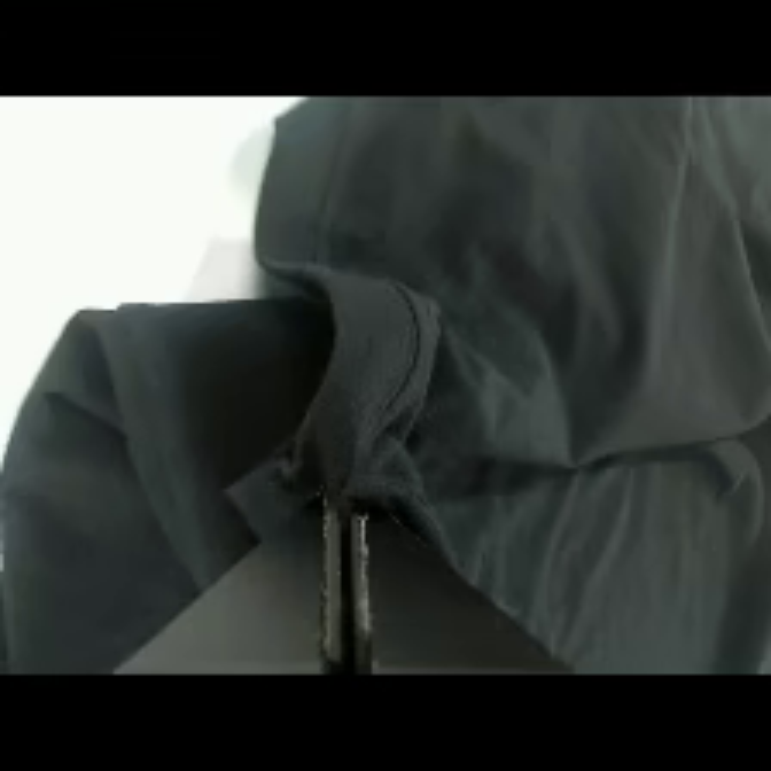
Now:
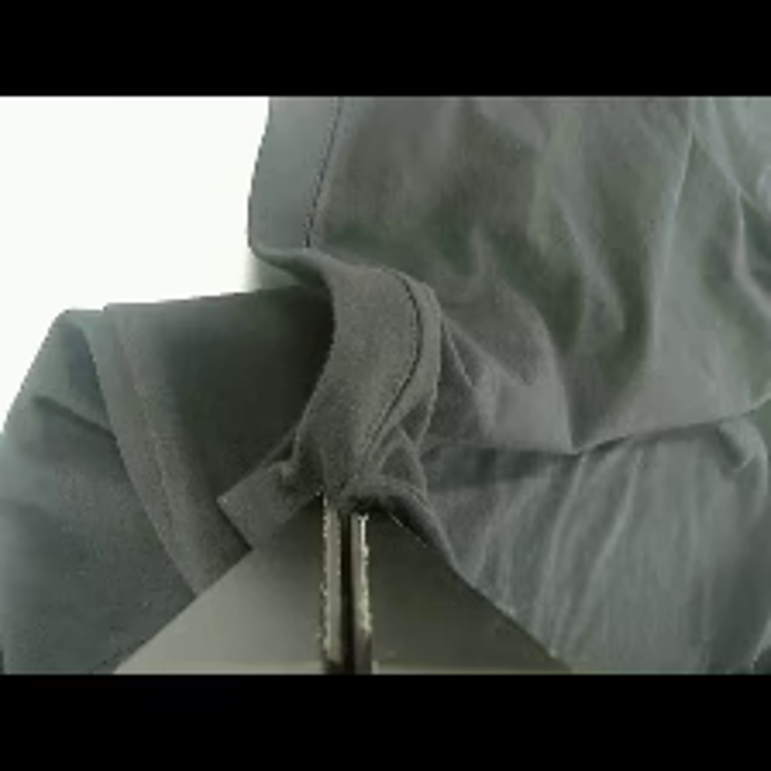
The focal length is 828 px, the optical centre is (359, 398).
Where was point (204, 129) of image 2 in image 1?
[212, 144]
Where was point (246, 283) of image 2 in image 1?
[252, 291]
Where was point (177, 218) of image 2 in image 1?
[185, 230]
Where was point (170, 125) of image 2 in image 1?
[179, 140]
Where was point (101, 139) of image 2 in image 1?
[112, 153]
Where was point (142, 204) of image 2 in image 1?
[152, 217]
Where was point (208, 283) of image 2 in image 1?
[214, 294]
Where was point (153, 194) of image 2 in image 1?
[162, 207]
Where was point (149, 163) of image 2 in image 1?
[159, 177]
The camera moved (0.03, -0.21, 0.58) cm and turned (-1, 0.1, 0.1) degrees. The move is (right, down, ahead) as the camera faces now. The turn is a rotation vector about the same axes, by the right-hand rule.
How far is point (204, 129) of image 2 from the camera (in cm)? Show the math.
In image 1: (212, 144)
Lens distortion: small
Without the rotation = (212, 144) rotated by (1, -0.1, -0.1) degrees = (209, 128)
Parallax in x = 209 - 204 = 5 px, too small to triangulate
Depth by eye ≈ 23.2 cm
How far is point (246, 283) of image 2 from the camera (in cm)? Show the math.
In image 1: (252, 291)
Lens distortion: small
Without the rotation = (252, 291) rotated by (1, -0.1, -0.1) degrees = (250, 276)
Parallax in y = 276 - 283 = -7 px, too small to triangulate
Depth by eye ≈ 25.0 cm
